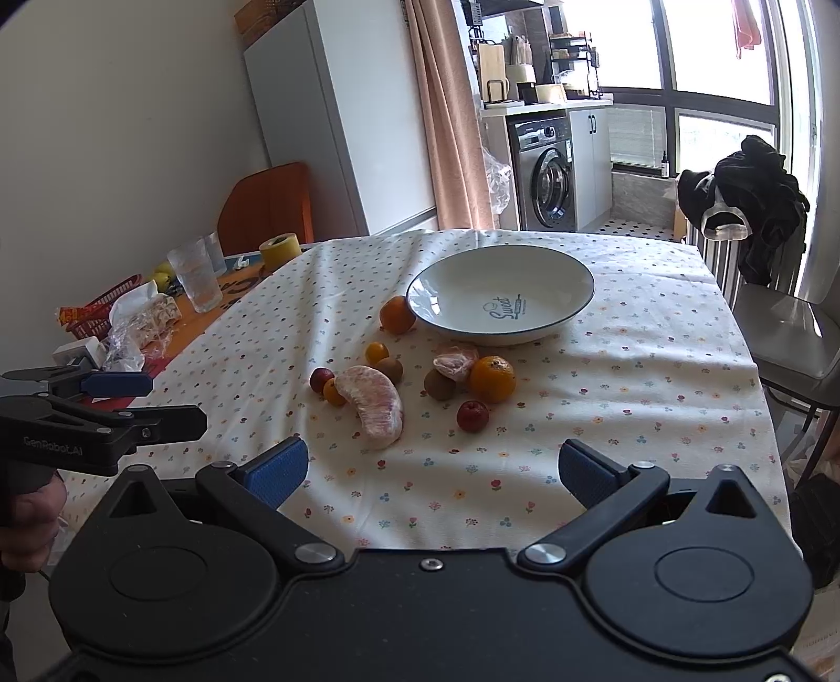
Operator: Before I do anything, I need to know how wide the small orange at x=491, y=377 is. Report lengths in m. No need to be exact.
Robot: 0.04 m
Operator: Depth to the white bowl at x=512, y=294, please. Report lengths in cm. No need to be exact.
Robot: 46 cm
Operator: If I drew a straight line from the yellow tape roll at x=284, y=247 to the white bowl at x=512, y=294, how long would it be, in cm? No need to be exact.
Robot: 47 cm
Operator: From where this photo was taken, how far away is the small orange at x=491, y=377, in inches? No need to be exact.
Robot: 12 in
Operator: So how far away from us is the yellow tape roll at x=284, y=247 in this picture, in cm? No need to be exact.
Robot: 70 cm
